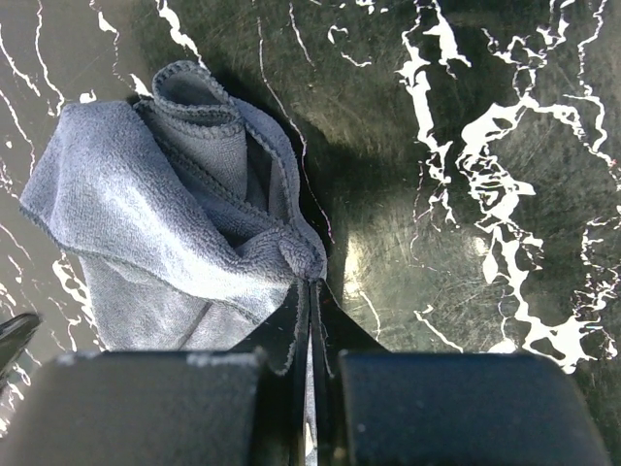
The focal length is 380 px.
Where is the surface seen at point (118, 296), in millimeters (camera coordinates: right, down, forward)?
(-118, 36, 228)

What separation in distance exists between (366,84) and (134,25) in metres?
0.123

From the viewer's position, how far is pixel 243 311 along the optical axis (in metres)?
0.173

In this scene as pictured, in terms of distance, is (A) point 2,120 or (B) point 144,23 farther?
(A) point 2,120

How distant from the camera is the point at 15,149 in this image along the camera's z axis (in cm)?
25.4

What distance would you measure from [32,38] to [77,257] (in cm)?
14.6

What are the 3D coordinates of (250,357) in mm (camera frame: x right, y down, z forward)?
(-6, 11, 35)

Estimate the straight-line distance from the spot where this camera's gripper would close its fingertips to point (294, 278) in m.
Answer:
0.007

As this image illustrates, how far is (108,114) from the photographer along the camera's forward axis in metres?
0.167

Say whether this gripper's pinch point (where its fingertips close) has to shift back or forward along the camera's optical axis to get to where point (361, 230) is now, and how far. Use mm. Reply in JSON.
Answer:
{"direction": "forward", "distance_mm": 50}

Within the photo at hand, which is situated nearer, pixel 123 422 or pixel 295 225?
pixel 123 422

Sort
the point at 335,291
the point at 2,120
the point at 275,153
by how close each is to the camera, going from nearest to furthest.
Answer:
the point at 275,153 < the point at 335,291 < the point at 2,120

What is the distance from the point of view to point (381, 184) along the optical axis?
0.608 feet

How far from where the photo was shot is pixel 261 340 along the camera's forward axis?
0.087m

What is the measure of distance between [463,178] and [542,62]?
0.053 meters

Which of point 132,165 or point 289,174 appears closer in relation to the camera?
point 132,165

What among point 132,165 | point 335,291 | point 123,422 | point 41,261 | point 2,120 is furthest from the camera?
point 41,261

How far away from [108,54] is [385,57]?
148 millimetres

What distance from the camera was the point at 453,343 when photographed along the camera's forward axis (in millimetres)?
211

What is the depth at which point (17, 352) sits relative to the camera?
19.8 centimetres

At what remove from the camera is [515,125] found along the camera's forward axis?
0.156 meters

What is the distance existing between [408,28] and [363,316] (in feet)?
0.486

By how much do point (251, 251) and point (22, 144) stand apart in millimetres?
205

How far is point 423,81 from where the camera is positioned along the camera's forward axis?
0.526 ft

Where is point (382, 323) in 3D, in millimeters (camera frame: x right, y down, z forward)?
(40, 50, 220)

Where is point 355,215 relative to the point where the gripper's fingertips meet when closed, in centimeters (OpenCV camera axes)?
(2.3, -3.1, 4.7)

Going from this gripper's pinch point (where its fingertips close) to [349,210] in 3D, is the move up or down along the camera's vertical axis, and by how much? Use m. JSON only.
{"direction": "up", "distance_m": 0.033}
